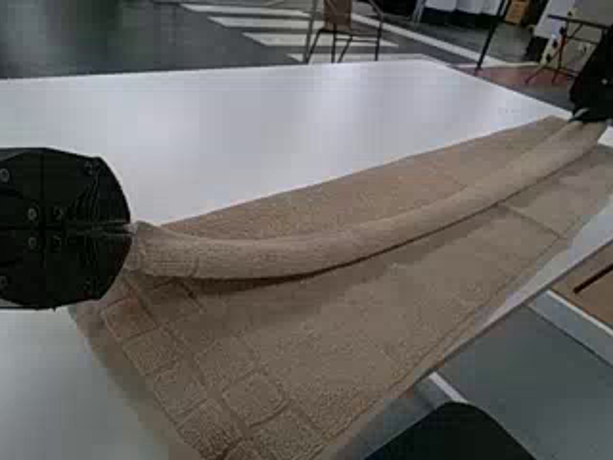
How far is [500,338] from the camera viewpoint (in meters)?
1.51

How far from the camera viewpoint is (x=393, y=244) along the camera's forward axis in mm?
358

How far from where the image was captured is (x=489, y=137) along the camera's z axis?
640mm

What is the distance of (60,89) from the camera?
0.53 metres

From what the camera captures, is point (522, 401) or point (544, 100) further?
point (544, 100)

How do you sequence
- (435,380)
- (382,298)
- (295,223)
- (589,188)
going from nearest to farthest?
(382,298) < (295,223) < (589,188) < (435,380)

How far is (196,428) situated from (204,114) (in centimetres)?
43.1

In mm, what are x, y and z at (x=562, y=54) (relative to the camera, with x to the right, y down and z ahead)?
(3454, -2386, 5917)

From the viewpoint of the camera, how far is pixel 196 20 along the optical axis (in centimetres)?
524.3

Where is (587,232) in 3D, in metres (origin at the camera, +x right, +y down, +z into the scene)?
(0.292, 0.003, 0.459)

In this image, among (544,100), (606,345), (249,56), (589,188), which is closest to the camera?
(589,188)

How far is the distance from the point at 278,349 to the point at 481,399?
4.059 feet

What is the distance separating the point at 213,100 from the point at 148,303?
0.41m

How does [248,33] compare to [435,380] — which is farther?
[248,33]

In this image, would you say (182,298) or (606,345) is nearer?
(182,298)

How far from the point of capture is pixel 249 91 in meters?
0.65

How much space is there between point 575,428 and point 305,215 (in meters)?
1.31

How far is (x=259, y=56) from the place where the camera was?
13.632 ft

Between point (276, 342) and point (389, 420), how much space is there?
39.63 inches

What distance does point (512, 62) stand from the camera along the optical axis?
643.4 centimetres

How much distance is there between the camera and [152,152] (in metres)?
0.43

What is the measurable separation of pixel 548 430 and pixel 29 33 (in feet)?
15.29

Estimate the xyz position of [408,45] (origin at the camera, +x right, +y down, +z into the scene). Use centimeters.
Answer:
(144.8, -264.5, 604.3)
